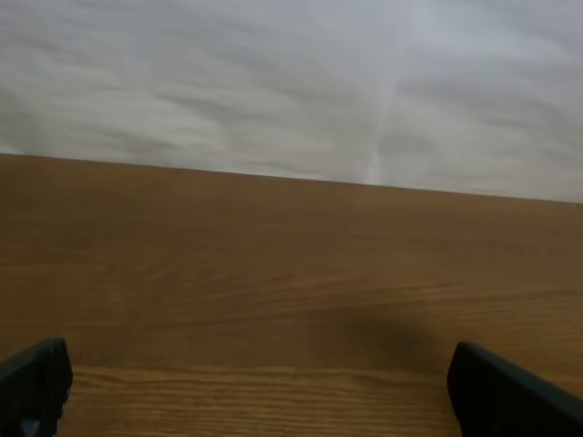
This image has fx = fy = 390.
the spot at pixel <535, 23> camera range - 598 millimeters
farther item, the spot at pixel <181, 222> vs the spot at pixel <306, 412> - The spot at pixel <181, 222>
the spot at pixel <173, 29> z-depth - 523 millimeters
